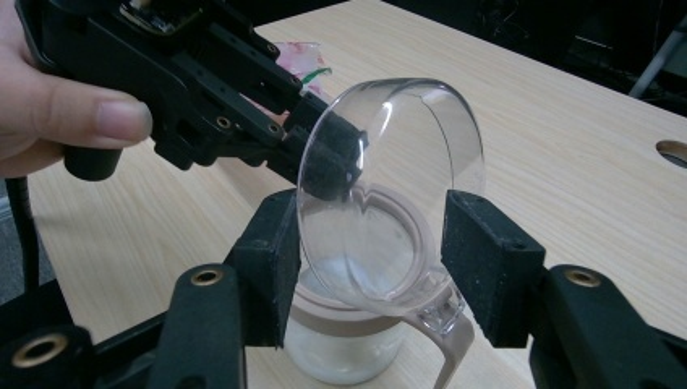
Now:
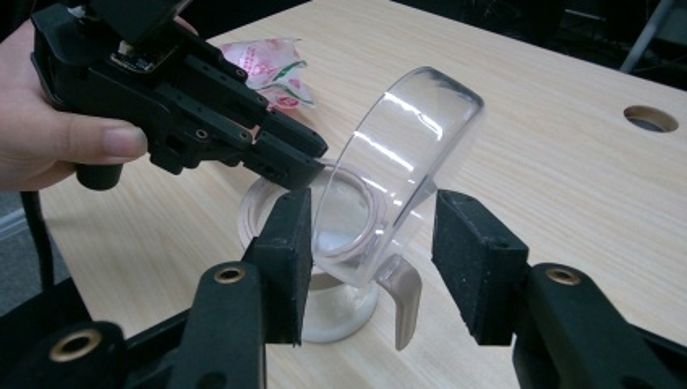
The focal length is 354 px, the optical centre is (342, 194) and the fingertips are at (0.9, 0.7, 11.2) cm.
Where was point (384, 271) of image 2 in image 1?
[437, 321]
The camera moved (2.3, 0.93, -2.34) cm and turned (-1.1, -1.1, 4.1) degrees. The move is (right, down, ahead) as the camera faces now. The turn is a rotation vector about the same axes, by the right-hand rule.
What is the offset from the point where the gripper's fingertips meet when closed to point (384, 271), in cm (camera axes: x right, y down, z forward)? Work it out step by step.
In image 1: (437, 321)
Lens distortion: small
With the camera's turn undone = (437, 321) rotated by (1.1, 1.1, -4.1) degrees = (452, 307)
Parallax in x = 452 - 384 = 68 px
Pixels from centre = 452 - 342 = 110 px
Depth = (focal length × move right - pixels from centre × move ahead) / parallax = (354 × 2.3 - 110 × (-2.34)) / 68 = (814.2 - (-257.4)) / 68 = 1071.6 / 68 = 15.8 cm
Right of the camera = (x - centre x) × depth / focal length = (384 - 342) × 15.8 / 354 = 1.9 cm
Down from the camera = (y - centre y) × depth / focal length = (271 - 194) × 15.8 / 354 = 3.4 cm
From the fingertips = (right, down, depth) - fingertips = (1.9, 3.4, 15.8) - (0.9, 0.7, 11.2) = (1.0, 2.7, 4.6) cm
If I closed now, would that point be between the fingertips? no
